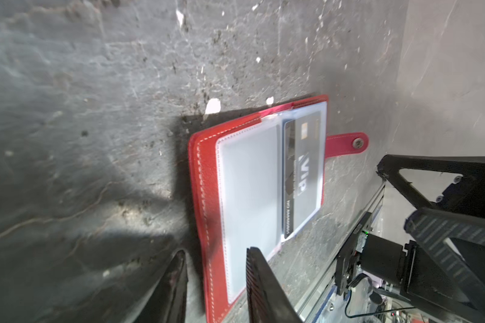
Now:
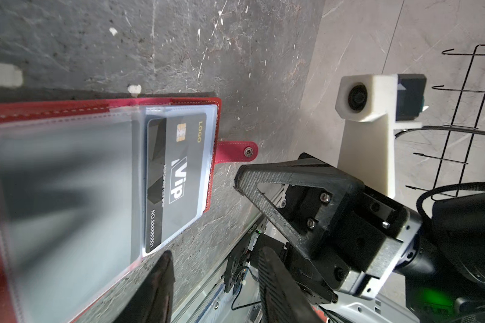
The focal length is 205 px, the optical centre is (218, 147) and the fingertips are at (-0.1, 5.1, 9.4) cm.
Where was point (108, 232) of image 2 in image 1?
[266, 215]
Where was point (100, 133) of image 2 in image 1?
[261, 137]
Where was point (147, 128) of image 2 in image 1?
[284, 130]
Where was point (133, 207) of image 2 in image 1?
[277, 197]
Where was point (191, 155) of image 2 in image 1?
[311, 150]
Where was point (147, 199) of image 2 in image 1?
[284, 190]
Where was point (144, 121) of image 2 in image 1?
[282, 124]
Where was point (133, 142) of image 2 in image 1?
[277, 143]
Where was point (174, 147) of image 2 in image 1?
[300, 144]
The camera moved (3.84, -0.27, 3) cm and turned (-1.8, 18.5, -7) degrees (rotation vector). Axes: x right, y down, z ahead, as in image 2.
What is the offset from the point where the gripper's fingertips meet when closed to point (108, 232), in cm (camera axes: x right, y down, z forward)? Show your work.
In image 1: (266, 215)
Lens distortion: small
With the camera's turn undone = (266, 215) rotated by (1.8, -18.5, 7) degrees = (191, 208)
Parallax in x = 191 - 108 = 83 px
Pixels from centre = 191 - 218 = -27 px
Depth = (focal length × move right - pixels from centre × move ahead) / parallax = (205 × 3.84 - (-27) × 3) / 83 = (787.2 - (-81)) / 83 = 868.2 / 83 = 10.5 cm
Right of the camera ≈ -5.6 cm
Down from the camera ≈ 4.0 cm
From the fingertips = (right, down, depth) - fingertips = (-5.6, 4.0, 10.5) - (-0.1, 5.1, 9.4) = (-5.5, -1.1, 1.1) cm
Would the fingertips close on that exact spot? no
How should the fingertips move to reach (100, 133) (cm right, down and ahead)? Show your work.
In image 1: (261, 137)
Lens distortion: small
With the camera's turn undone = (261, 137) rotated by (1.8, -18.5, 7) degrees = (196, 132)
Parallax in x = 196 - 100 = 96 px
Pixels from centre = 196 - 218 = -22 px
Depth = (focal length × move right - pixels from centre × move ahead) / parallax = (205 × 3.84 - (-22) × 3) / 96 = (787.2 - (-66)) / 96 = 853.2 / 96 = 8.9 cm
Right of the camera = (x - centre x) × depth / focal length = (100 - 218) × 8.9 / 205 = -5.1 cm
Down from the camera = (y - centre y) × depth / focal length = (133 - 147) × 8.9 / 205 = -0.6 cm
From the fingertips = (right, down, depth) - fingertips = (-5.1, -0.6, 8.9) - (-0.1, 5.1, 9.4) = (-5.0, -5.7, -0.5) cm
Would the fingertips close on that exact spot? no
